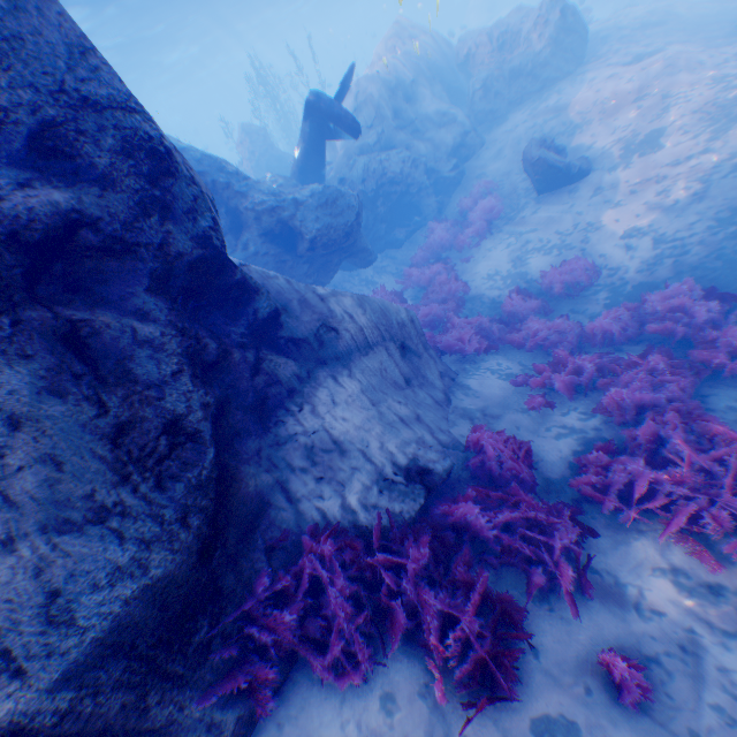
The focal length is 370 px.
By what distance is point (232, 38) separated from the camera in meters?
40.9

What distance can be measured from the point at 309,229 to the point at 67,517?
31.2 ft

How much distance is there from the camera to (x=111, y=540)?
264 cm

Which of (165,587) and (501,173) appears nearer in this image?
(165,587)

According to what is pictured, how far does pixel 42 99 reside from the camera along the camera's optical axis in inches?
126

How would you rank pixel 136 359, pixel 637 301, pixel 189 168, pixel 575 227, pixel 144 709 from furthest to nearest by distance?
pixel 575 227, pixel 637 301, pixel 189 168, pixel 136 359, pixel 144 709

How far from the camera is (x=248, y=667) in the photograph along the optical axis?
319 centimetres

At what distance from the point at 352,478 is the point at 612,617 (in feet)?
10.4

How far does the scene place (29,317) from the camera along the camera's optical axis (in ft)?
9.61

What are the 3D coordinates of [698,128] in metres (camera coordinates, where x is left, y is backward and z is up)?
(-8.78, -9.80, 6.39)

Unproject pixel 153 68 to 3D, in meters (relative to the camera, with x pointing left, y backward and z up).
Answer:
(21.91, -37.59, 30.60)

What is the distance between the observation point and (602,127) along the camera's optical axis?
12.2 metres

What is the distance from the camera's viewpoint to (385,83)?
15836 mm

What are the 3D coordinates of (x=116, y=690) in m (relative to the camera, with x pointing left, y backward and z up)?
(1.72, -2.51, -2.19)

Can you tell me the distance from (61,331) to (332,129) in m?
11.5

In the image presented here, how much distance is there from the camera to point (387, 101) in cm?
1570

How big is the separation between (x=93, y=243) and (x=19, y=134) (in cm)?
99

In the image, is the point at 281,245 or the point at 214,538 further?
the point at 281,245

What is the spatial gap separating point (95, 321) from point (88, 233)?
2.84 feet

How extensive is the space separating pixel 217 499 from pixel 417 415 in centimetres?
370

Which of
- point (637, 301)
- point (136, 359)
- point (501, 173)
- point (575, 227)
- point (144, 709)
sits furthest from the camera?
point (501, 173)

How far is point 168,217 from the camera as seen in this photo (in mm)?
4070

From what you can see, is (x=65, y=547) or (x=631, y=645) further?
(x=631, y=645)
